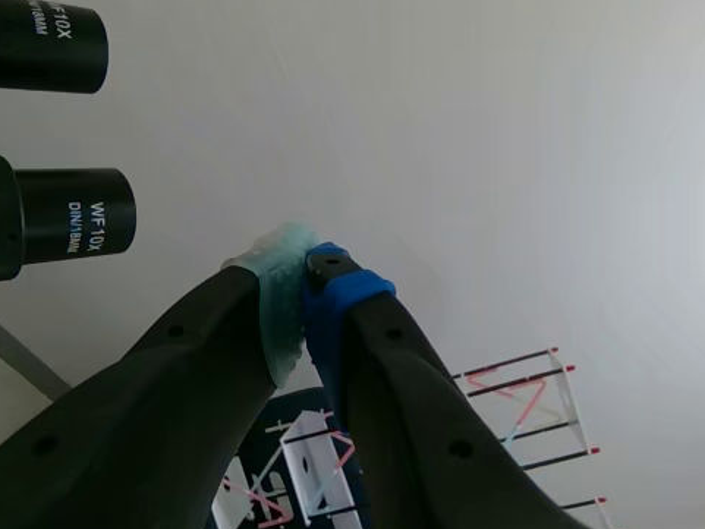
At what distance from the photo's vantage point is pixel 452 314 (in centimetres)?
128.1

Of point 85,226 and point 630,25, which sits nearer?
point 85,226

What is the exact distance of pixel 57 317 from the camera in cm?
131.3

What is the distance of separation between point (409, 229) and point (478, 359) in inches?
16.42

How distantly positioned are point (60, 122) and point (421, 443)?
111.9 centimetres

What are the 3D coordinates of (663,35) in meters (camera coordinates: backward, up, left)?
(-0.922, 0.377, -0.511)

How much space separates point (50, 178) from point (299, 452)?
0.975 m

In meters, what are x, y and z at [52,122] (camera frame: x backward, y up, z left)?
(-1.015, 0.254, 0.537)

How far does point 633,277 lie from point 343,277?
1265mm

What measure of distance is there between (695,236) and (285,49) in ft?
2.938

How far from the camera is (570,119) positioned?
1.005 m

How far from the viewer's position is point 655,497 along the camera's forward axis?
1736 mm

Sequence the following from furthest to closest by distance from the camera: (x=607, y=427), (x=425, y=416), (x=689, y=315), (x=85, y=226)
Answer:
1. (x=607, y=427)
2. (x=689, y=315)
3. (x=85, y=226)
4. (x=425, y=416)

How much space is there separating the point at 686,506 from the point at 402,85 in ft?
5.363

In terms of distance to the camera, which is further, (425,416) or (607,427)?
(607,427)

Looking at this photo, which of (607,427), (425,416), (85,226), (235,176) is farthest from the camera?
(607,427)

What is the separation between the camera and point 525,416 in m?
1.198

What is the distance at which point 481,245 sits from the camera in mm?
1167

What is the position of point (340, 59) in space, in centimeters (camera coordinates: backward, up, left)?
(-94.3, 34.1, 1.9)

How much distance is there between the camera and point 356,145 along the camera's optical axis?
1036 mm

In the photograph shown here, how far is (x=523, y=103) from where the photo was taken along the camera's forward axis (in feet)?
3.234

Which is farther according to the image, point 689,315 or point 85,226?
point 689,315

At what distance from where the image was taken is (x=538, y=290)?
1238mm
